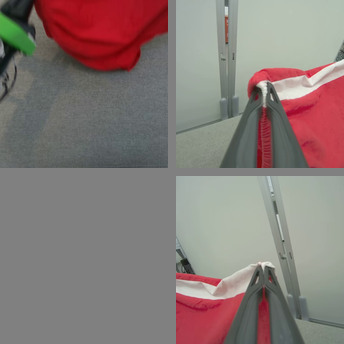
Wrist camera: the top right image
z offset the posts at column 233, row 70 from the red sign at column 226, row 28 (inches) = 4.6
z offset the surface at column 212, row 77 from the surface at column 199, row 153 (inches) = 10.9
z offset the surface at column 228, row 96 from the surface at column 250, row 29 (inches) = 5.8
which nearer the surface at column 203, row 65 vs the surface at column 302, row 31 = surface at column 203, row 65
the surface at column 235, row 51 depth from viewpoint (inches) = 21.4
